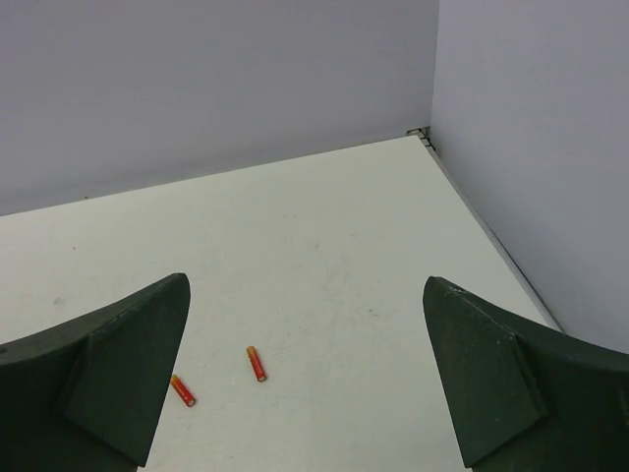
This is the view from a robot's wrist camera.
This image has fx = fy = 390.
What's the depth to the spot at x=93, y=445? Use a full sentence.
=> From where the picture was taken, the spot at x=93, y=445 is about 8.4 cm away.
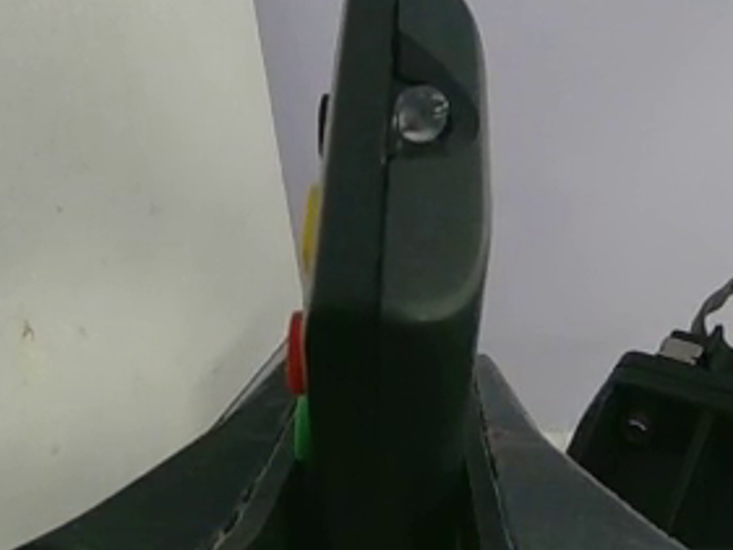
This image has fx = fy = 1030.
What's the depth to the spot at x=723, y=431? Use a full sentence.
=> From where the picture was taken, the spot at x=723, y=431 is about 20.3 cm away.
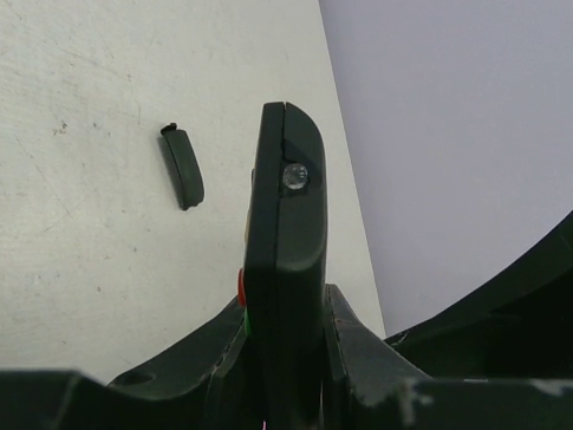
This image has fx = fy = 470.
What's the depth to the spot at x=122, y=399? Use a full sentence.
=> From where the picture was taken, the spot at x=122, y=399 is about 3.3 cm away.
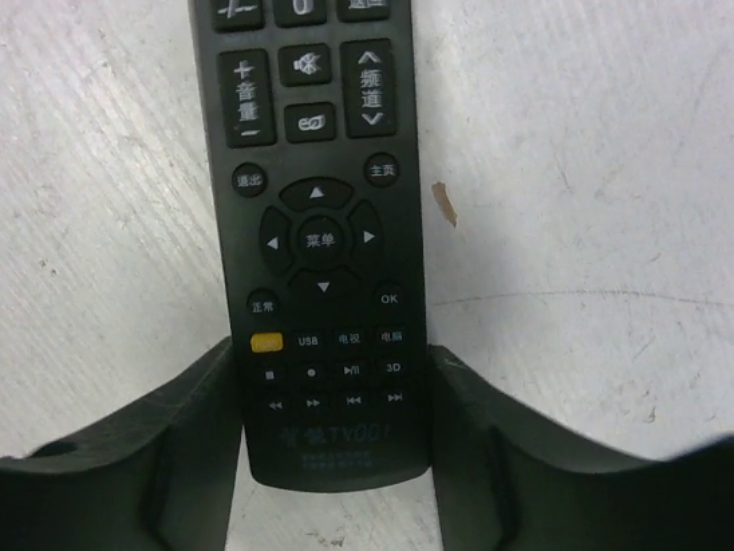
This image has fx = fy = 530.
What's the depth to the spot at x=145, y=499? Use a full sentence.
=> From where the picture was taken, the spot at x=145, y=499 is about 7.0 cm away.
